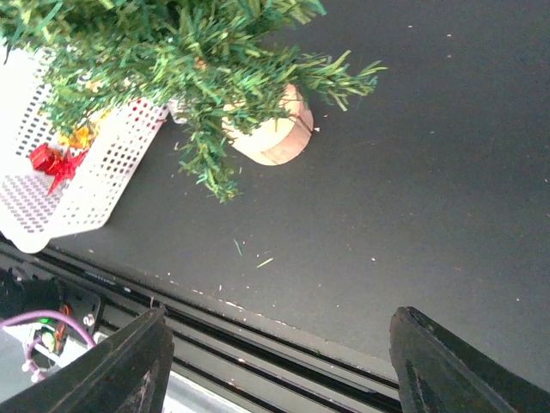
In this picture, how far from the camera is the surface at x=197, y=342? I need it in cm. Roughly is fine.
approx. 41 cm
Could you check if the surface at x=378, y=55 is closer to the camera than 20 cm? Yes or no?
no
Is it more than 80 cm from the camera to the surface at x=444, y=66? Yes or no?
no
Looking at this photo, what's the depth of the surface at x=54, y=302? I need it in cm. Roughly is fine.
approx. 49 cm
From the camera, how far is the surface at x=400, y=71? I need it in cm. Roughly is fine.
approx. 37 cm
